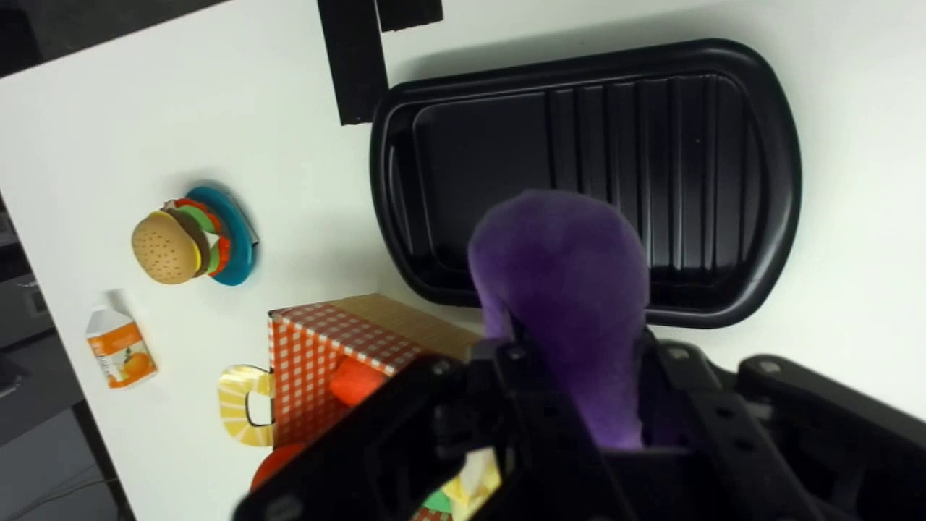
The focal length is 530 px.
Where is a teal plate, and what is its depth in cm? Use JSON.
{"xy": [241, 234], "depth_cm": 49.5}
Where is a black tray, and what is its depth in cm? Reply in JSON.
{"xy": [778, 181], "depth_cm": 27.0}
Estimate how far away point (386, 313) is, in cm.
40.8
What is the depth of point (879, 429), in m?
0.099
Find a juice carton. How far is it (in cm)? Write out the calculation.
Location: (121, 347)
Opposite edges: (101, 309), (135, 382)
Size in the image = √((135 - 101)² + (382 - 309)²) = 81 px
Real size ≈ 9.8 cm
Depth = focal length · real size / size in the image = 530 · 9.8 / 81 = 64.1 cm
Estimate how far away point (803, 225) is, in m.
0.287
